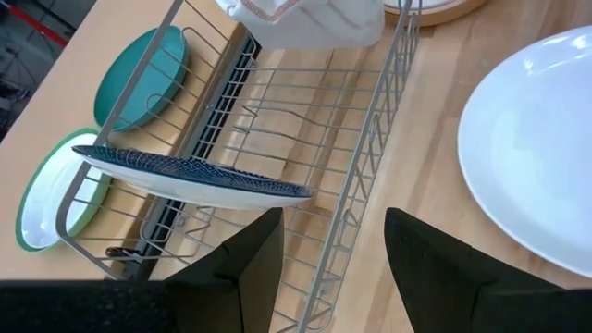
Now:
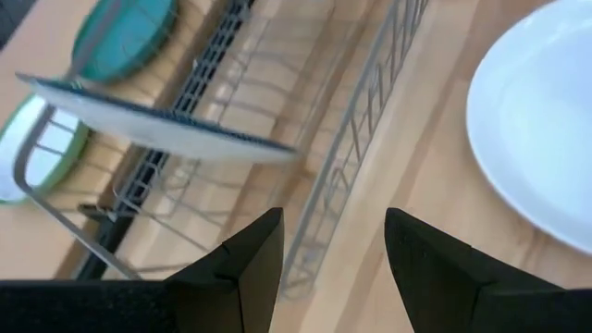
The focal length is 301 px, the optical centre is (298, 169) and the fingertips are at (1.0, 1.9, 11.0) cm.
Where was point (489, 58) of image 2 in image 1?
[477, 95]
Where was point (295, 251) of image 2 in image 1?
[317, 288]
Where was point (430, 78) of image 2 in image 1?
[423, 118]
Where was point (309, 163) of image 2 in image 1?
[319, 200]
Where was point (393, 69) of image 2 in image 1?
[389, 113]
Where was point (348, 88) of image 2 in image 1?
[350, 130]
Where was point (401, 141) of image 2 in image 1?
[402, 176]
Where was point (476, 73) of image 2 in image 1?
[465, 110]
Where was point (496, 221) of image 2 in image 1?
[494, 247]
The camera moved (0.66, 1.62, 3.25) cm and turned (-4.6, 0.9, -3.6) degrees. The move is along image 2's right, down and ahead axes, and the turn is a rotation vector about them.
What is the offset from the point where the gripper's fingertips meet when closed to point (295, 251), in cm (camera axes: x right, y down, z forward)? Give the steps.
Same point in image 1: (317, 288)
Lens distortion: small
Without the rotation = (317, 288) rotated by (4.6, -0.9, 3.6) degrees = (305, 262)
Parallax in y = 262 - 251 = 11 px
Pixels from centre = 262 - 169 = 93 px
Depth = (focal length · move down - pixels from centre · move ahead) / parallax = (301 · 1.62 - 93 · 3.25) / 11 = (487.62 - 302.25) / 11 = 185.37 / 11 = 16.9 cm
Right of the camera = (x - centre x) · depth / focal length = (295 - 298) · 16.9 / 301 = -0.2 cm
Down from the camera = (y - centre y) · depth / focal length = (251 - 169) · 16.9 / 301 = 4.6 cm
Offset = (right, down, depth) - fingertips = (-0.2, 4.6, 16.9) - (1.0, 1.9, 11.0) = (-1.2, 2.7, 5.9) cm
Between the fingers? no
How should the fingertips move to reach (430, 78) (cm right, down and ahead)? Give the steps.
Same point in image 1: (423, 118)
Lens distortion: small
Without the rotation = (423, 118) rotated by (4.6, -0.9, 3.6) degrees = (423, 101)
Parallax in y = 101 - 78 = 23 px
Pixels from centre = 101 - 169 = -68 px
Depth = (focal length · move down - pixels from centre · move ahead) / parallax = (301 · 1.62 - (-68) · 3.25) / 23 = (487.62 - (-221)) / 23 = 708.62 / 23 = 30.8 cm
Right of the camera ≈ 13.6 cm
Down from the camera ≈ -9.5 cm
Offset = (right, down, depth) - fingertips = (13.6, -9.5, 30.8) - (1.0, 1.9, 11.0) = (12.6, -11.4, 19.8) cm
Between the fingers? no
